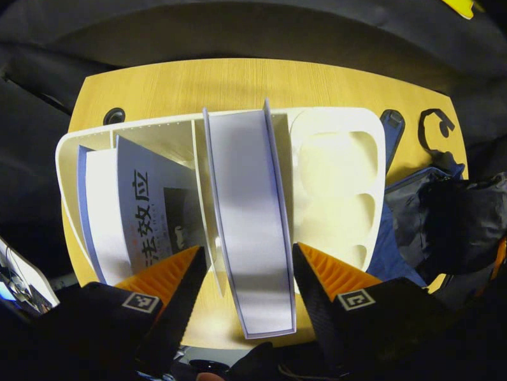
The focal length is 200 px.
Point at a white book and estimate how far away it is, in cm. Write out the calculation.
Location: (242, 153)
Opposite edges: (217, 225), (286, 216)
Span in the image = sqrt((286 - 217)^2 + (225 - 216)^2) = 70 px
True span ≈ 4.2 cm
Depth = focal length * true span / span in the image = 200 * 4.2 / 70 = 12.0 cm
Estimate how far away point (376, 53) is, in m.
0.296
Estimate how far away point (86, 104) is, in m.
0.323
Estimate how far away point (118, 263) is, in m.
0.083
